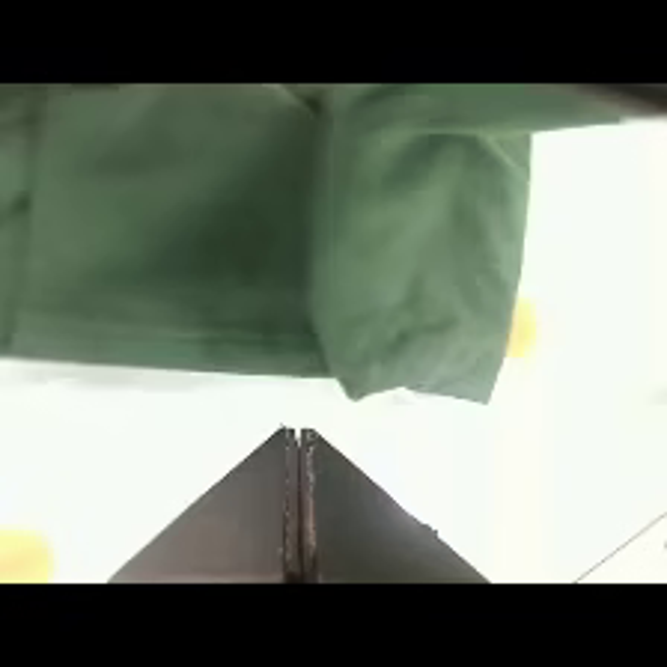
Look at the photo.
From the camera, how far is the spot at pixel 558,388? 18.3 inches
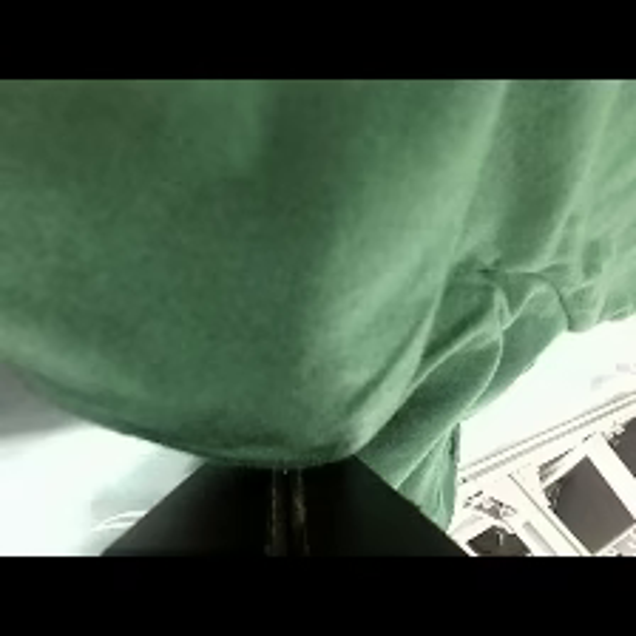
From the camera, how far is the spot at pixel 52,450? 5.4 inches
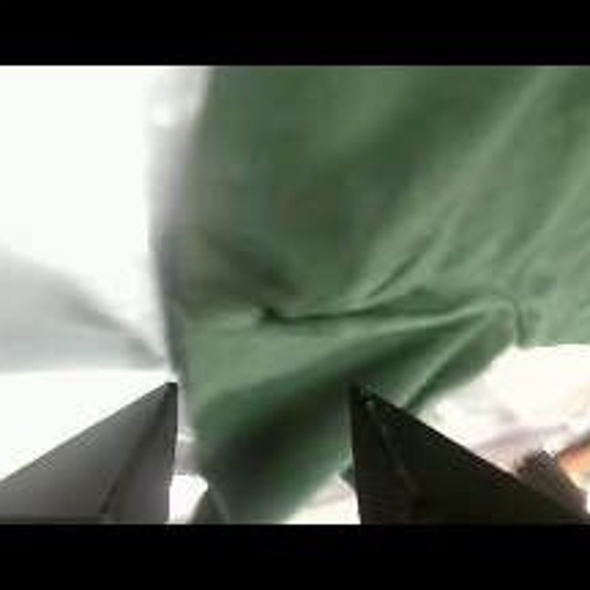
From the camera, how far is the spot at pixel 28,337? 6.5 inches
